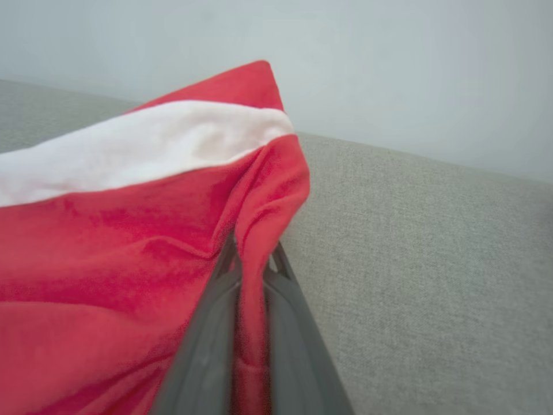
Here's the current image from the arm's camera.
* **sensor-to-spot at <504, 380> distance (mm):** 128
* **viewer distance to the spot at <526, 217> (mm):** 227
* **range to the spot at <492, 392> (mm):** 124
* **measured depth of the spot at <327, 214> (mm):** 199
